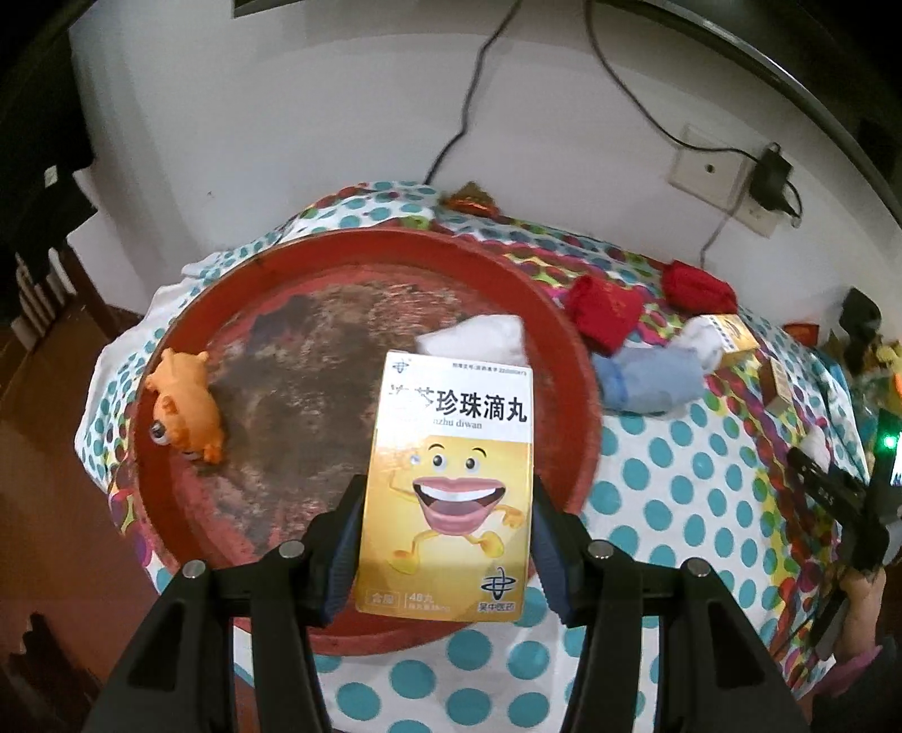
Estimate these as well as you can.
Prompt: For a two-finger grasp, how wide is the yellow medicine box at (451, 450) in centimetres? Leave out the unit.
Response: 5.0

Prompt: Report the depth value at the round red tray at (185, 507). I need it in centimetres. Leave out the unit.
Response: 17.0

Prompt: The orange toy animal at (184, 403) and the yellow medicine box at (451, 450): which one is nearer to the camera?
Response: yellow medicine box

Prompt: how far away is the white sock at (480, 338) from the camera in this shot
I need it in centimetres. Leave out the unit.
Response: 20.5

